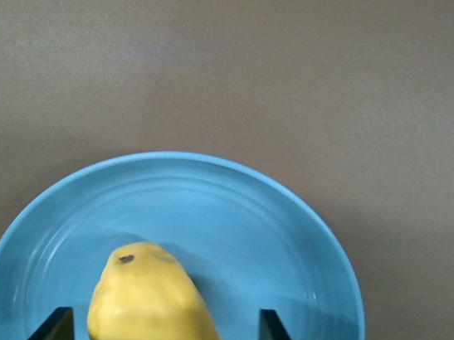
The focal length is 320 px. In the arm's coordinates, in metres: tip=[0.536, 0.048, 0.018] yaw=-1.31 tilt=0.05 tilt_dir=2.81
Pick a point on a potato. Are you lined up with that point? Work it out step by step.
Potato: pixel (153, 323)
Where the gripper would land: (169, 317)
Offset right in the image ≈ -0.003 m
Offset up in the image ≈ 0.016 m
Image right, in the arm's axes = (cos(yaw), sin(yaw)) = (cos(-1.31), sin(-1.31)) = (0.258, -0.966)
Image up, in the arm's axes = (-sin(yaw), cos(yaw)) = (0.966, 0.258)
Move = offset right * image right + offset up * image up = -0.003 * (0.258, -0.966) + 0.016 * (0.966, 0.258) = (0.015, 0.007) m
New position = tip + move = (0.536, 0.048) + (0.015, 0.007) = (0.551, 0.055) m
Distance to move = sqrt(0.015^2 + 0.007^2) = 0.017 m
Lined up (within 0.02 m)? 0.017 < 0.02, so yes
